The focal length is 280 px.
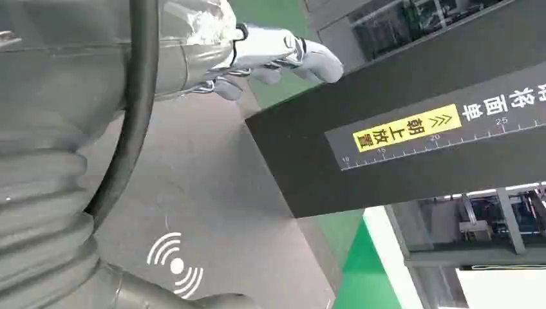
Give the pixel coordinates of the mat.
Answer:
(194, 194)

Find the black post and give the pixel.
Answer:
(419, 135)

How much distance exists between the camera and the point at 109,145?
9.84 inches

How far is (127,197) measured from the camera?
0.258 meters
